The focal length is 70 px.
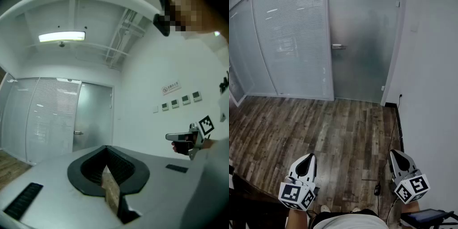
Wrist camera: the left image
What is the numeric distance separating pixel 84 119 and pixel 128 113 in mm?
990

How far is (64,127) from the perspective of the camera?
1.16m

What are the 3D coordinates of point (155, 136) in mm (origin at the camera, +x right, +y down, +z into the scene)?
(574, 307, 880)

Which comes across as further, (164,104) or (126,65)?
(126,65)

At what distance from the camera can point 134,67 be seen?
1436mm

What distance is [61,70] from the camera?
1.24 meters

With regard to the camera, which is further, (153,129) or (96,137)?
(96,137)

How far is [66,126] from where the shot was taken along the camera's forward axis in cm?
118.2

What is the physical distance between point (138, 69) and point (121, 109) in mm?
1066

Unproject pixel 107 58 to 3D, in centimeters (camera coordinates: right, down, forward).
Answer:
(-17.5, -191.5, 189.7)

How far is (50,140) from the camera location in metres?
0.99

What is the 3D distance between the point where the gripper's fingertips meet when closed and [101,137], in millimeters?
1501

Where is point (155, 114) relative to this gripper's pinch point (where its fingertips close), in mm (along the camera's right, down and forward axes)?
(605, -54, 821)

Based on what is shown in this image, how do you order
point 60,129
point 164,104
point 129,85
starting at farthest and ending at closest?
point 129,85, point 60,129, point 164,104

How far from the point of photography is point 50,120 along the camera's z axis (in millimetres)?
1043

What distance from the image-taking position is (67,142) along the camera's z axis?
1147mm

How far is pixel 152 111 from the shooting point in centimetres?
97.6

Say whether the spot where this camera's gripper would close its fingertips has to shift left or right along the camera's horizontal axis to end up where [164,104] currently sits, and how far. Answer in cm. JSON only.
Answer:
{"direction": "right", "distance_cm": 68.1}

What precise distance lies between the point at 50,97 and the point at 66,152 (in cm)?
128.6

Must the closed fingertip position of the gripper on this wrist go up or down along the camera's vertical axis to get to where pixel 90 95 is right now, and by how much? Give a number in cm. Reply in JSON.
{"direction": "up", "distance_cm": 53.4}

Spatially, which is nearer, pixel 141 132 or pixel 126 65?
pixel 141 132

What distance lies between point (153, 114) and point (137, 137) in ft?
1.58

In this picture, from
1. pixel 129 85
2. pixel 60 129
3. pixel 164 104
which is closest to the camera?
pixel 164 104

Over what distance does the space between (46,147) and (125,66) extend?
3.00 meters

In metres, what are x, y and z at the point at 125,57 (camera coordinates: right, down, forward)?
(0.424, -1.870, 1.868)

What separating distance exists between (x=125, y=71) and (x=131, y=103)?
1082mm

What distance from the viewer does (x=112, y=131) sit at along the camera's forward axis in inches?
62.67
